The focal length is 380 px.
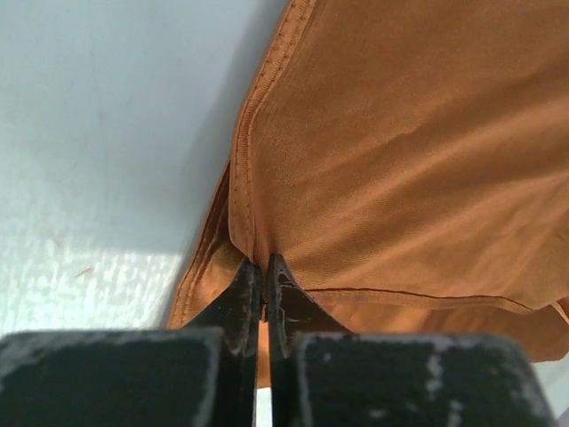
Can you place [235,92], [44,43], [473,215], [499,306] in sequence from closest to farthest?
[44,43]
[235,92]
[473,215]
[499,306]

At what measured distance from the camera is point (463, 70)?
5.65 inches

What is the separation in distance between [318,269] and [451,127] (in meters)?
0.08

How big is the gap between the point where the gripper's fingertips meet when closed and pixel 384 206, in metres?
0.05

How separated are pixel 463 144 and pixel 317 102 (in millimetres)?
73

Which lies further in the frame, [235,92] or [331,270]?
[331,270]

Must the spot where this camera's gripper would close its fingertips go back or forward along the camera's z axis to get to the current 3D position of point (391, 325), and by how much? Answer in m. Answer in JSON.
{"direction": "forward", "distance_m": 0.070}

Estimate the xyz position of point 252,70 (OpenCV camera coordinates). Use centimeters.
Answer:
(-1.0, -4.1, 11.1)

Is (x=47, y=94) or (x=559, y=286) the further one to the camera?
(x=559, y=286)

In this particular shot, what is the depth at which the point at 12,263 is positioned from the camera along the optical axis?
10.8 cm

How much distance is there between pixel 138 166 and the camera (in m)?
0.11

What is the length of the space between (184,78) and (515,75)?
132mm

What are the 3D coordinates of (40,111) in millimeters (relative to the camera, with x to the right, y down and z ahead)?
(-61, -25, 92)

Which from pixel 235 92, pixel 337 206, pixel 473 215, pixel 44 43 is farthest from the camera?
pixel 473 215

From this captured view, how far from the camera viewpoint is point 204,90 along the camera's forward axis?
10.8 cm

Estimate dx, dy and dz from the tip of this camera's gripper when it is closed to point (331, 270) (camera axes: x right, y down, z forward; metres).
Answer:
(0.027, 0.006, 0.015)

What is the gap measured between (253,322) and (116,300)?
0.241ft

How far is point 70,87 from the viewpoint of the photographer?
9.2 cm

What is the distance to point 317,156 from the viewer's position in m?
0.13

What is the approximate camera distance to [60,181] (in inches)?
4.05

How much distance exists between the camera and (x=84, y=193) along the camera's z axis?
4.22 inches

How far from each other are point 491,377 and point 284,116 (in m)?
0.10

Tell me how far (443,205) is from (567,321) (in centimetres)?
24.5

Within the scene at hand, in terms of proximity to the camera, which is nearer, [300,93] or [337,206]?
[300,93]

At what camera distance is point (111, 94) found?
0.320ft

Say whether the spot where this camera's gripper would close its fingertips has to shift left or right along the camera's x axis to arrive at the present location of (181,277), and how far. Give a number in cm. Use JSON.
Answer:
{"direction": "left", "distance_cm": 3.1}

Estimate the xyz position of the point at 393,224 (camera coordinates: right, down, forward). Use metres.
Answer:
(0.047, 0.005, 0.168)
